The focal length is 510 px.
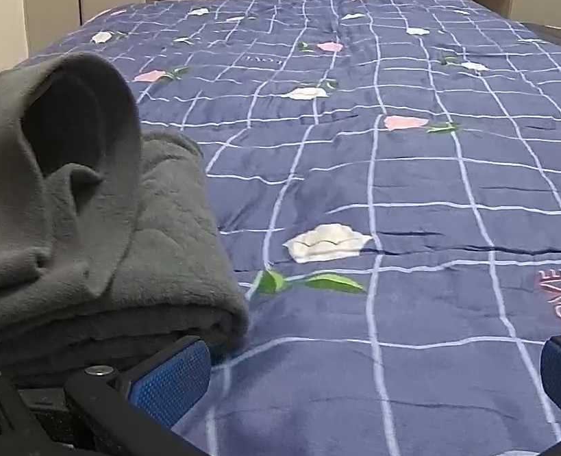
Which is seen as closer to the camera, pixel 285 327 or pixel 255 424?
pixel 255 424

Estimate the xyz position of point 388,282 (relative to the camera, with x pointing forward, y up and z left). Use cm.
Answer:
(26.7, -2.9, -5.7)

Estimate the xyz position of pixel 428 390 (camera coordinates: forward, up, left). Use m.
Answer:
(0.193, -0.066, -0.058)

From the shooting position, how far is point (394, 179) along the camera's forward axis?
35.7cm

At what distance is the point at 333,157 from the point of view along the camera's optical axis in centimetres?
40.8

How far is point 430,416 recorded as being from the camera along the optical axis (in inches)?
7.13

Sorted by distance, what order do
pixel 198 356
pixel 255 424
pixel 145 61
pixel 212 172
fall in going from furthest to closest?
pixel 145 61, pixel 212 172, pixel 255 424, pixel 198 356

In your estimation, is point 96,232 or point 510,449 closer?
point 510,449

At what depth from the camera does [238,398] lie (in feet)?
0.66

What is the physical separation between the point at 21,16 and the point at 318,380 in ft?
6.81

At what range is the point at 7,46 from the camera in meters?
1.70

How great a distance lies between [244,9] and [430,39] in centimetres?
51.8

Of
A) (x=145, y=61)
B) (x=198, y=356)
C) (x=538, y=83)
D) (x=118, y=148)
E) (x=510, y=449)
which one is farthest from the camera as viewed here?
(x=145, y=61)

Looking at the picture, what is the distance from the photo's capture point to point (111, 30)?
0.94m

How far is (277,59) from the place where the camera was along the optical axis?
710mm

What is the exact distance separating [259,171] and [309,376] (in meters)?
0.23

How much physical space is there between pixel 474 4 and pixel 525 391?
1182 millimetres

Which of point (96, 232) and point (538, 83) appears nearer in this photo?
point (96, 232)

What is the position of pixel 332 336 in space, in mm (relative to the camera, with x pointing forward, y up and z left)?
(227, -49, -23)

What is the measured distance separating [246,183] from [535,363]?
0.25 m

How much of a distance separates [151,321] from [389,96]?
0.40 metres

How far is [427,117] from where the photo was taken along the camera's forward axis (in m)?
0.47

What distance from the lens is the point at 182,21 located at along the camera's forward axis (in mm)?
992
